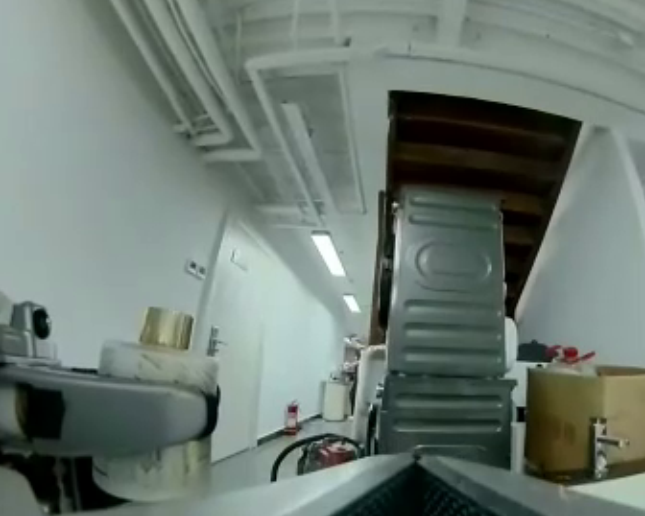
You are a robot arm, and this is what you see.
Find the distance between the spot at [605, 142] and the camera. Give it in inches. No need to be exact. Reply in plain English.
The z-distance from the camera to the spot at [605, 142] is 48 inches.

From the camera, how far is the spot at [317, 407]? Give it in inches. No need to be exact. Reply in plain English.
The range from the camera to the spot at [317, 407] is 187 inches.

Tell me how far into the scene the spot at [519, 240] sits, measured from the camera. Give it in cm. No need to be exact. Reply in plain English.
The spot at [519, 240] lies at roughly 190 centimetres from the camera.

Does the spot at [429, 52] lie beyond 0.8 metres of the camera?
Yes

